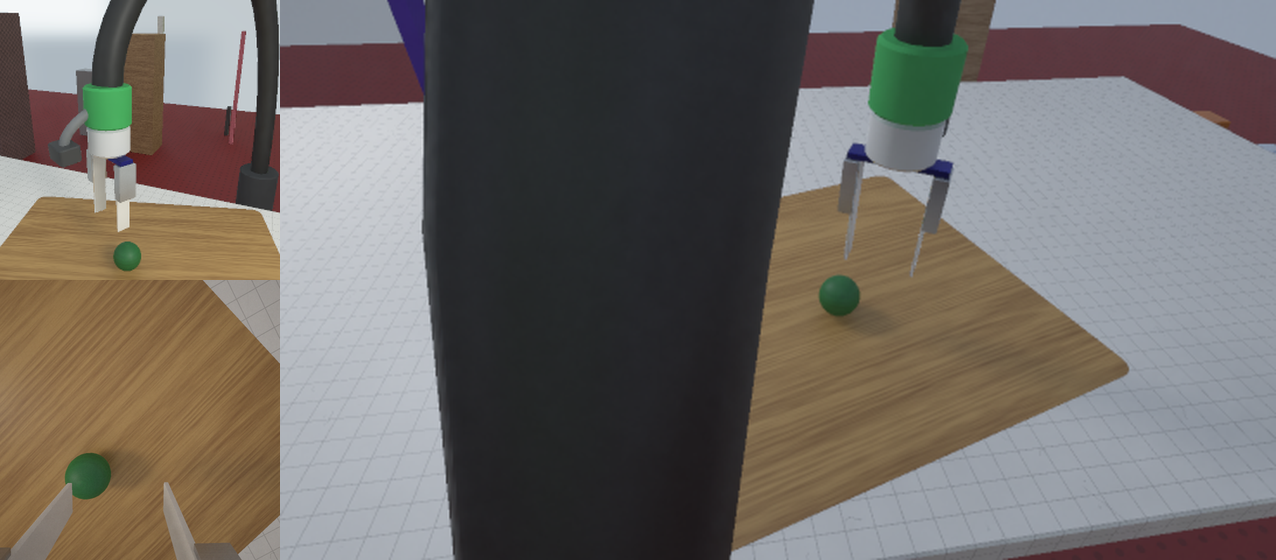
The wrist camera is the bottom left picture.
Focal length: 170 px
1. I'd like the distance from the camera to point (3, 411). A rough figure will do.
18 centimeters.
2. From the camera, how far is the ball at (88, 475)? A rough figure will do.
14 centimeters.
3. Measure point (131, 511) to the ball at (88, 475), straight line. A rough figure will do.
8 centimeters.
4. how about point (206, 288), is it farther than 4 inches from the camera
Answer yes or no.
Yes.
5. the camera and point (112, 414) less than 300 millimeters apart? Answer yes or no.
Yes.
